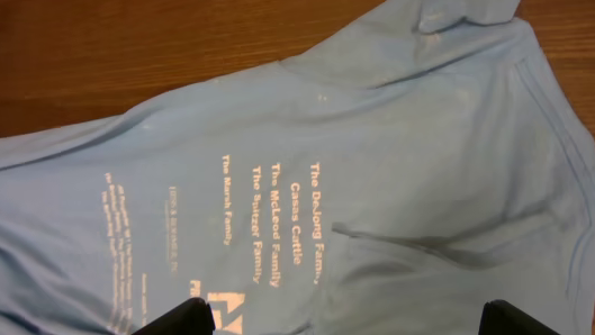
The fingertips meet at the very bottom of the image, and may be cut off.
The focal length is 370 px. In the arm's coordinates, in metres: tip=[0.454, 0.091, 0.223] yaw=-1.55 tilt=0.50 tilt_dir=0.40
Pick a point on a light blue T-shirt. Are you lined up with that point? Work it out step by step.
Light blue T-shirt: at (354, 190)
Going straight down, the gripper lands at: (398, 233)
Error right in the image ≈ -0.039 m
Error up in the image ≈ 0.038 m
Image right, in the arm's axes = (cos(yaw), sin(yaw)) = (cos(-1.55), sin(-1.55)) = (0.021, -1.000)
Image up, in the arm's axes = (-sin(yaw), cos(yaw)) = (1.000, 0.021)
Move = error right * image right + error up * image up = -0.039 * (0.021, -1.000) + 0.038 * (1.000, 0.021) = (0.037, 0.040) m
Target = tip + move = (0.454, 0.091) + (0.037, 0.040) = (0.491, 0.131) m
Distance to move = sqrt(0.037^2 + 0.040^2) = 0.054 m
Lined up (within 0.02 m)? 0.054 >= 0.02, so no
